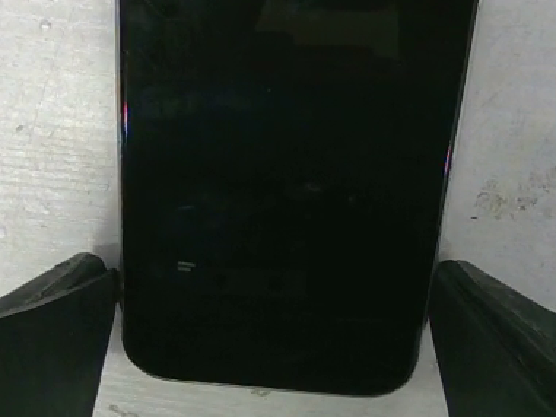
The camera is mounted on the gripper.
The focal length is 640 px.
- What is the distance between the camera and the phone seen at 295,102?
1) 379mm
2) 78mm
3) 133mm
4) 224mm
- 3)
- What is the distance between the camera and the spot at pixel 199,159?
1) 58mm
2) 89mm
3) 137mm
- 3)
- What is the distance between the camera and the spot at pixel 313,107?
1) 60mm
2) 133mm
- 2)
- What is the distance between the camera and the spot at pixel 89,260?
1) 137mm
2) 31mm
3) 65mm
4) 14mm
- 1)
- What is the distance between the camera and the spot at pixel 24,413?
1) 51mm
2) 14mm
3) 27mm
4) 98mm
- 4)
